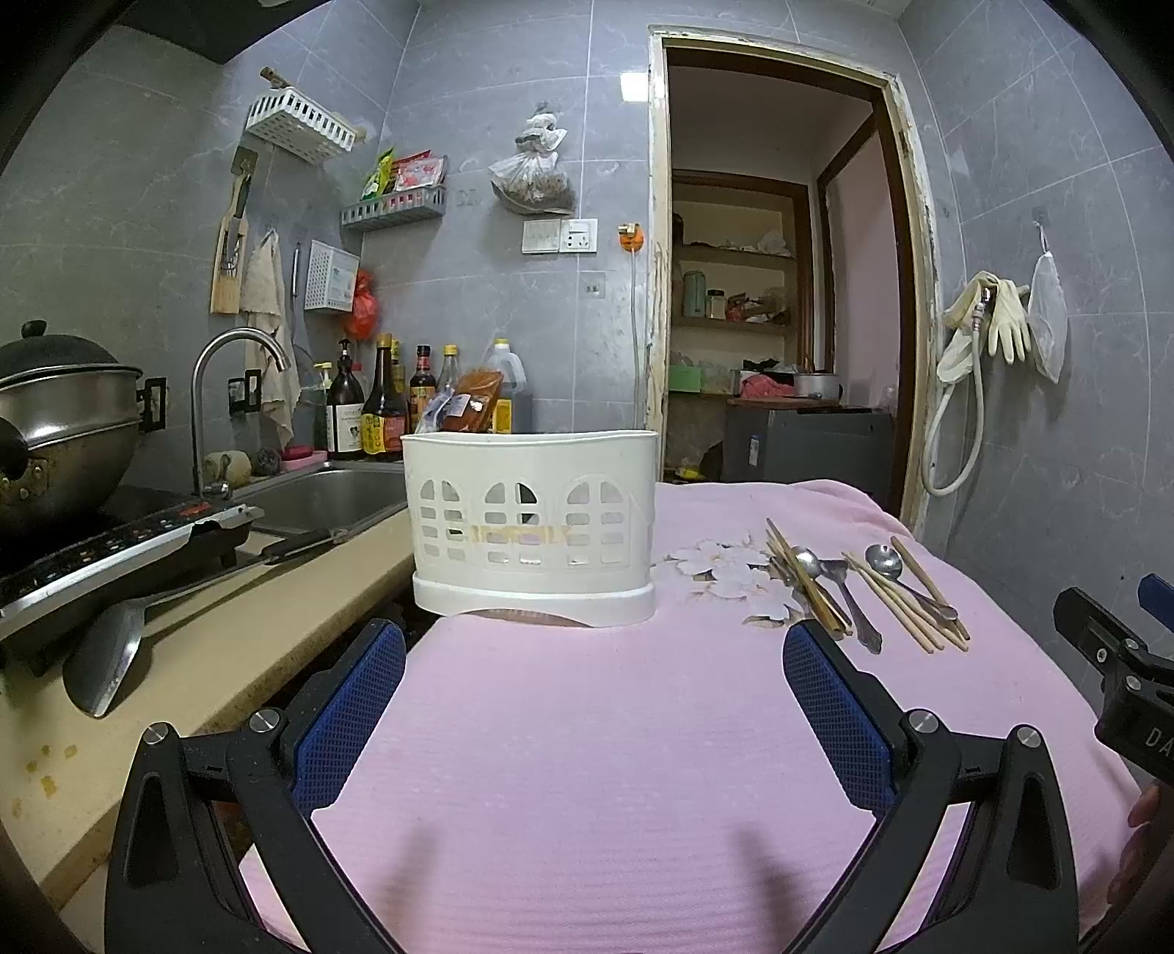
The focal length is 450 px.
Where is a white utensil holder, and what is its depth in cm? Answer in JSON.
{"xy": [533, 525], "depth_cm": 29.3}
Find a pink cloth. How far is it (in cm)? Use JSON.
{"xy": [588, 771], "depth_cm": 17.3}
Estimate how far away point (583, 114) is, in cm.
82.0
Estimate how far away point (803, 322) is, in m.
1.958
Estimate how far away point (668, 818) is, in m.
0.145
